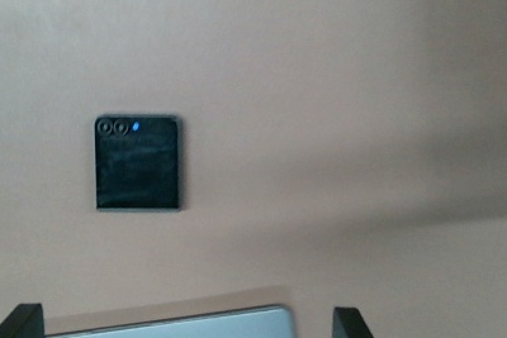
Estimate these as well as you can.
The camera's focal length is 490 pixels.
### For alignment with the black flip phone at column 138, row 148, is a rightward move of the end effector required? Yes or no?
no

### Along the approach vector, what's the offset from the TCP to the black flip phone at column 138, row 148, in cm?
25.9 cm

